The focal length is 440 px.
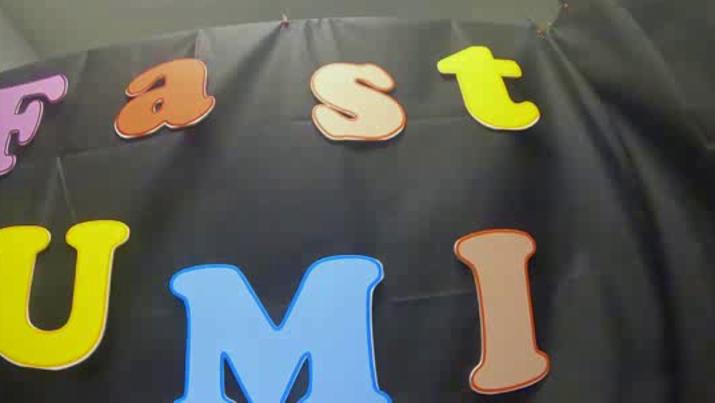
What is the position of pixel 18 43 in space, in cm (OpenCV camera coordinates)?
(-160.3, -102.0, 158.0)

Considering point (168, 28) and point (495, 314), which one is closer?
point (495, 314)

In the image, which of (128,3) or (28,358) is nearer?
(28,358)

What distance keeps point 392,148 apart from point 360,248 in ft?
0.749

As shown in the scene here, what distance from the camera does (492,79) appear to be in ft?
2.993

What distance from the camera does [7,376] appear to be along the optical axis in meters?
0.496

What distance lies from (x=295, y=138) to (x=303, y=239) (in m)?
0.227

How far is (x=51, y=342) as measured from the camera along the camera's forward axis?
0.545 m

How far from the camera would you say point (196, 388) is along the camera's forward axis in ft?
1.787

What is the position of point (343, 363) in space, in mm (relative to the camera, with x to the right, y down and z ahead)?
(-12, 263, 585)

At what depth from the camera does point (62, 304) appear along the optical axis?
582 mm

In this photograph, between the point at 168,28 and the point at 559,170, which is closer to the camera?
the point at 559,170

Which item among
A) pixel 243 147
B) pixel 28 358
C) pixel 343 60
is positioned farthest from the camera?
pixel 343 60

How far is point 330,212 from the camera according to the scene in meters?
0.707

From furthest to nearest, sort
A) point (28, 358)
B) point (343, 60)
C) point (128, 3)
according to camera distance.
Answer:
point (128, 3)
point (343, 60)
point (28, 358)

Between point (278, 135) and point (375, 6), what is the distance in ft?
5.119

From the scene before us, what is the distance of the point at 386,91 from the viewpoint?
0.866 meters

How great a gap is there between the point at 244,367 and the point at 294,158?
0.410 metres

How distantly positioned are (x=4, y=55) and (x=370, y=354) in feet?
7.108

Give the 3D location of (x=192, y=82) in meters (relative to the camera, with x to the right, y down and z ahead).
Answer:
(-0.331, -0.301, 0.851)

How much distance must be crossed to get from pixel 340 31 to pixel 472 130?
41.7 centimetres

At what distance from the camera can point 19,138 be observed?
74.4 centimetres

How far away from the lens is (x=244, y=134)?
78.0cm
